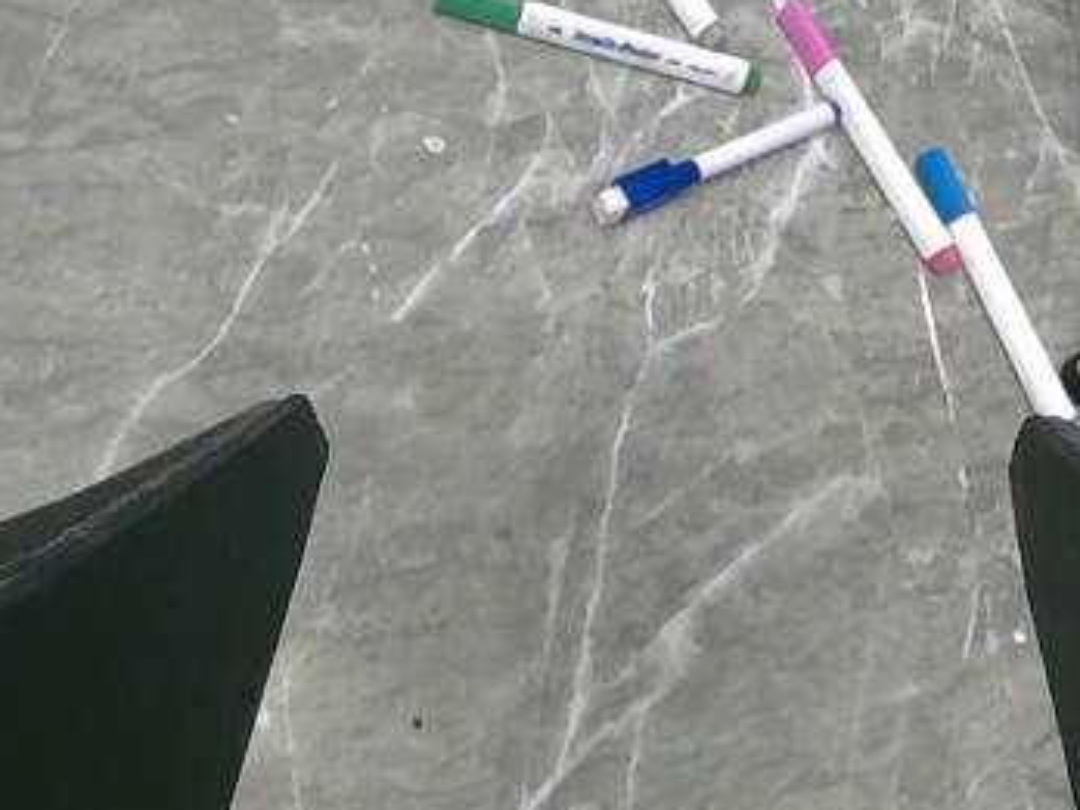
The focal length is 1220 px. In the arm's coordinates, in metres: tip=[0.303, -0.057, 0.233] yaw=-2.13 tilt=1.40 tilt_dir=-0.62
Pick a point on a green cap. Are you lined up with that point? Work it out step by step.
Green cap: pixel (476, 4)
Going straight down, the gripper lands at: (413, 724)
Gap right in the image ≈ -0.013 m, ignoring height (the point only appears right of the landing spot because of the viewpoint)
Gap up in the image ≈ 0.241 m
Image right, in the arm's axes = (cos(yaw), sin(yaw)) = (cos(-2.13), sin(-2.13)) = (-0.531, -0.848)
Image up, in the arm's axes = (-sin(yaw), cos(yaw)) = (0.848, -0.531)
Move = gap right × image right + gap up × image up = -0.013 × (-0.531, -0.848) + 0.241 × (0.848, -0.531) = (0.211, -0.117) m
Target = tip + move = (0.303, -0.057) + (0.211, -0.117) = (0.514, -0.174) m
Distance to move = √(0.211² + (-0.117)²) = 0.241 m
Lined up (within 0.02 m)? 0.241 ≥ 0.02, so no
